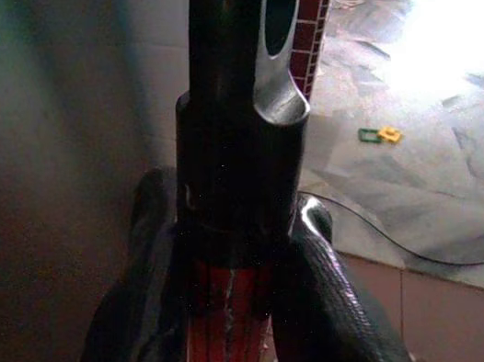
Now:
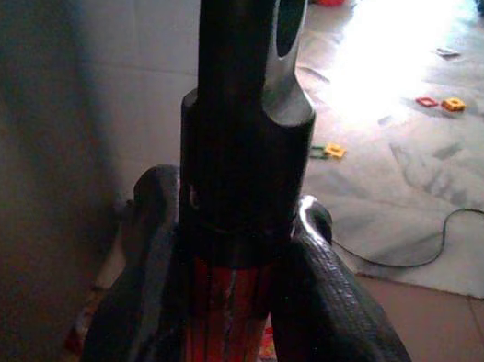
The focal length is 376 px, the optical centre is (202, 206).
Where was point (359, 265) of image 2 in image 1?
[407, 260]
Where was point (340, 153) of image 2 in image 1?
[396, 137]
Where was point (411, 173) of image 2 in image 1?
[476, 161]
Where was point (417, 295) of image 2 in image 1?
[471, 296]
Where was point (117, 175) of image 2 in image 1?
[158, 156]
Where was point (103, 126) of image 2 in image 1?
[146, 105]
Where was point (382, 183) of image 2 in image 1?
[441, 171]
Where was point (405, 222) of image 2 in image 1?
[464, 216]
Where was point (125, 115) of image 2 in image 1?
[168, 95]
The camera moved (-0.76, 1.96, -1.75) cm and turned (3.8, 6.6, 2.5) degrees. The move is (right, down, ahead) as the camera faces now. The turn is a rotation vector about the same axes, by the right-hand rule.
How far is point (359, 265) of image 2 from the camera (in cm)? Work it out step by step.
Match in image 1: (407, 260)
Lens distortion: small
Corrected for the turn = (407, 260) rotated by (-3.8, -6.6, -2.5) degrees = (358, 274)
Shift in y = 274 - 265 = 9 px, too small to triangulate
Depth by eye ~ 100.1 cm
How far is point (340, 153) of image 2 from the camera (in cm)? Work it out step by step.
Match in image 1: (396, 137)
Lens distortion: small
Corrected for the turn = (396, 137) rotated by (-3.8, -6.6, -2.5) degrees = (340, 158)
Shift in y = 158 - 153 = 5 px, too small to triangulate
Depth by eye ~ 136.8 cm
